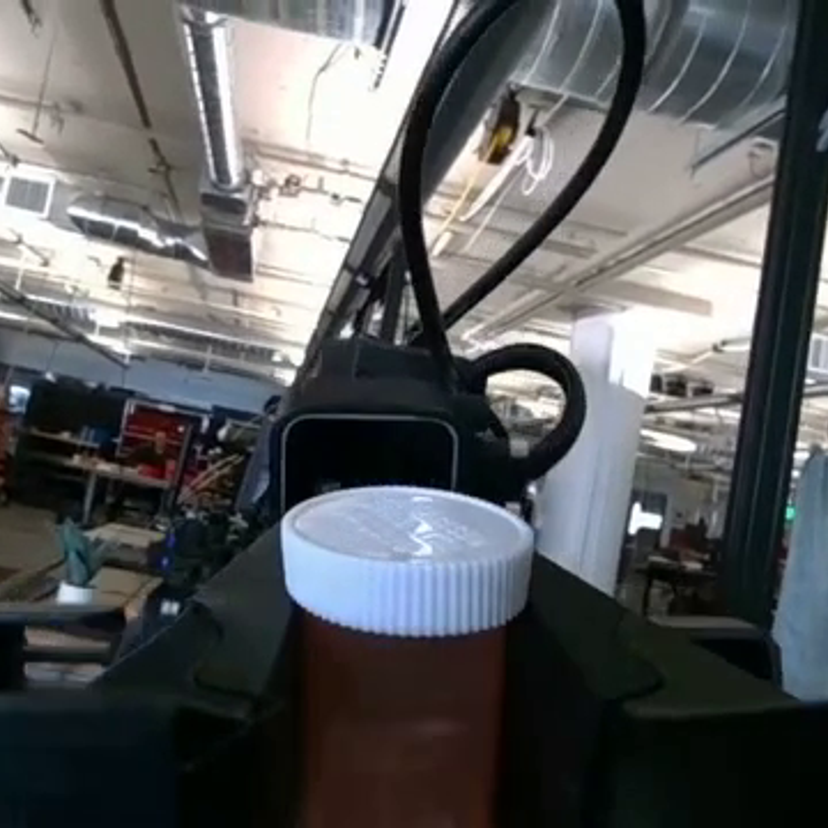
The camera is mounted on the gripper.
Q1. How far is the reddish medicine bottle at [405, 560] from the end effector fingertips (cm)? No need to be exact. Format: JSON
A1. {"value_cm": 4}

